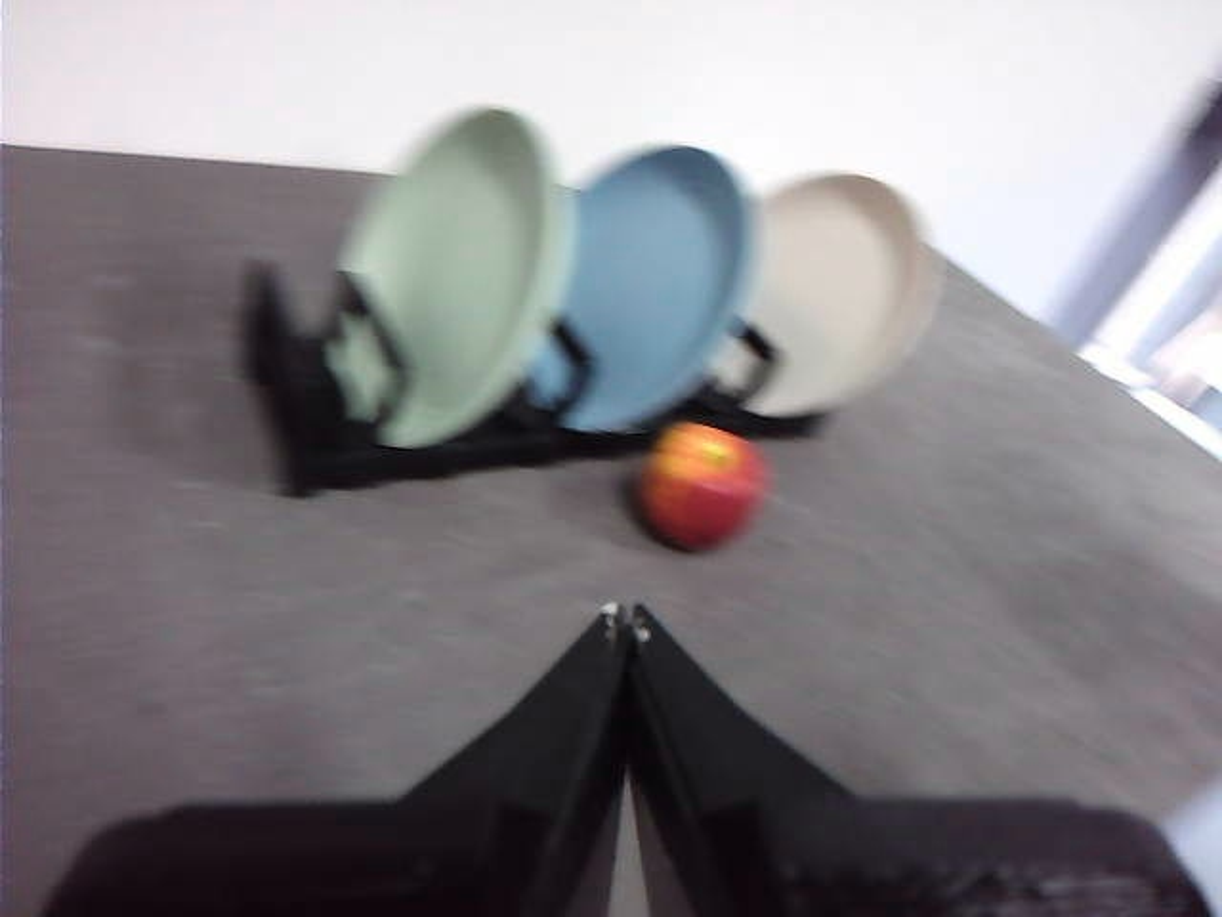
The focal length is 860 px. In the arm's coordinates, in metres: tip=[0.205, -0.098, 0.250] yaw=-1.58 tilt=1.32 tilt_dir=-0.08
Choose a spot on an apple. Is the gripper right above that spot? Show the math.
Apple: pixel (701, 486)
Spot straight below the gripper: below the image
Offset right in the image: about 0.100 m
Offset up in the image: about 0.304 m
Image right, in the arm's axes = (cos(yaw), sin(yaw)) = (cos(-1.58), sin(-1.58)) = (-0.009, -1.000)
Image up, in the arm's axes = (-sin(yaw), cos(yaw)) = (1.000, -0.009)
Move = offset right * image right + offset up * image up = 0.100 * (-0.009, -1.000) + 0.304 * (1.000, -0.009) = (0.303, -0.103) m
New position = tip + move = (0.205, -0.098) + (0.303, -0.103) = (0.508, -0.201) m
Distance to move = sqrt(0.303^2 + (-0.103)^2) = 0.320 m
Lined up (within 0.02 m)? 0.320 >= 0.02, so no
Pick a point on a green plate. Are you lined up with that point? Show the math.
Green plate: pixel (455, 249)
Spot straight below the gripper: below the image
Offset right in the image: about -0.070 m
Offset up in the image: about 0.418 m
Image right, in the arm's axes = (cos(yaw), sin(yaw)) = (cos(-1.58), sin(-1.58)) = (-0.009, -1.000)
Image up, in the arm's axes = (-sin(yaw), cos(yaw)) = (1.000, -0.009)
Move = offset right * image right + offset up * image up = -0.070 * (-0.009, -1.000) + 0.418 * (1.000, -0.009) = (0.419, 0.066) m
New position = tip + move = (0.205, -0.098) + (0.419, 0.066) = (0.624, -0.032) m
Distance to move = sqrt(0.419^2 + 0.066^2) = 0.424 m
Lined up (within 0.02 m)? 0.424 >= 0.02, so no
